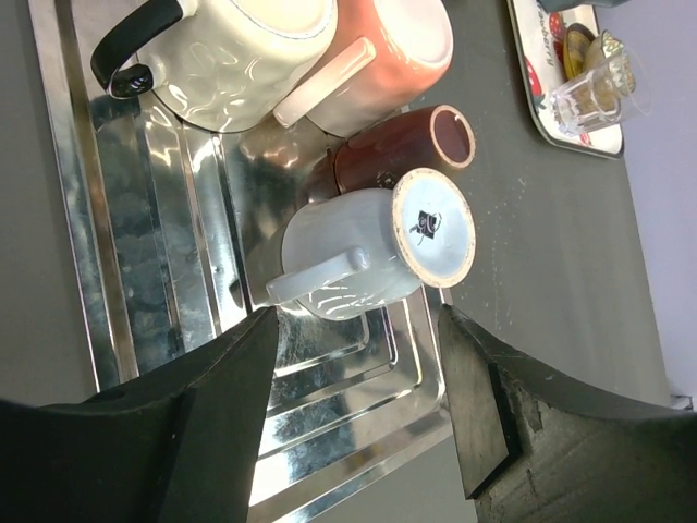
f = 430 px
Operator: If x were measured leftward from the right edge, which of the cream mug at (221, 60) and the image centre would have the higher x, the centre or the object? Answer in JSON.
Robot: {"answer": "the object"}
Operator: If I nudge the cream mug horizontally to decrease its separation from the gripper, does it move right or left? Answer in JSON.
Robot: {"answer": "right"}
